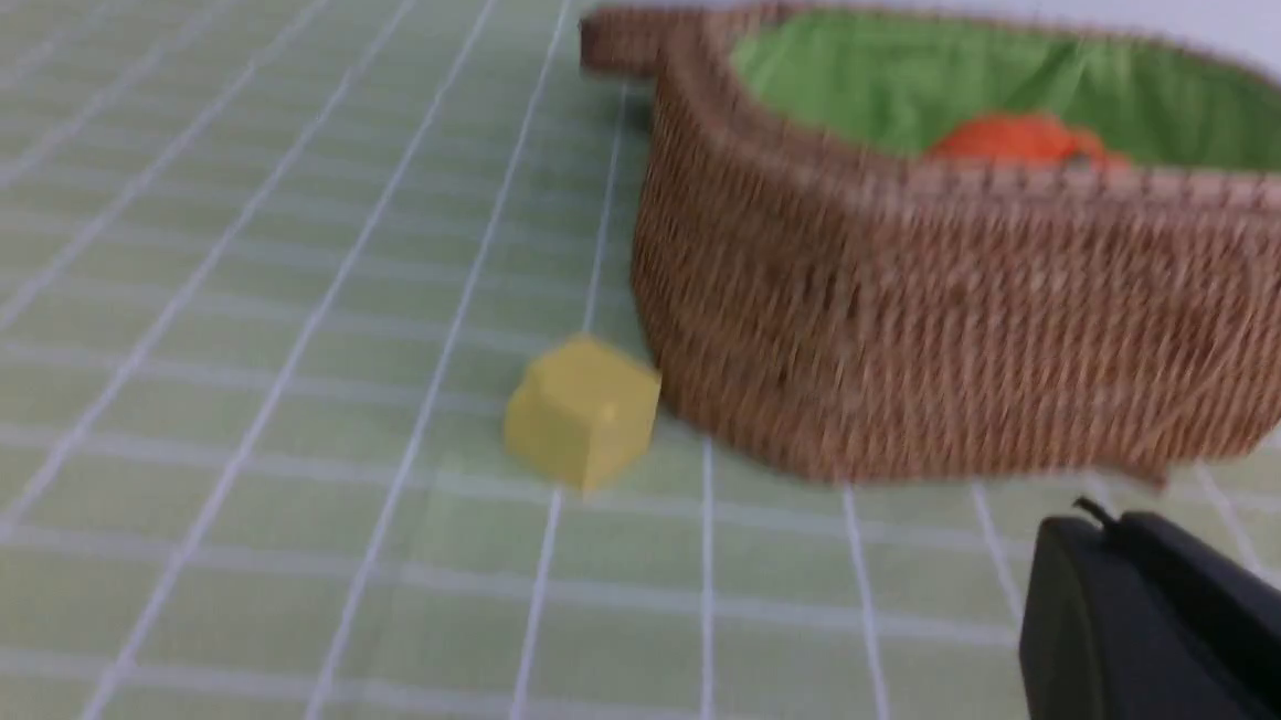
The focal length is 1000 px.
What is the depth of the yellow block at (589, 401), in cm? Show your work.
Actual size ≈ 4.5 cm
Edges: (550, 477), (617, 351)
Size in the image = √((617 - 550)² + (477 - 351)²) = 143 px
Distance from the camera = focal length × actual size / size in the image = 1000 × 4.5 / 143 = 31.5 cm
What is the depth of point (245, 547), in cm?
26.8
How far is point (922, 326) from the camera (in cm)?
29.9
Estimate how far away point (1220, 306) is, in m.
0.319
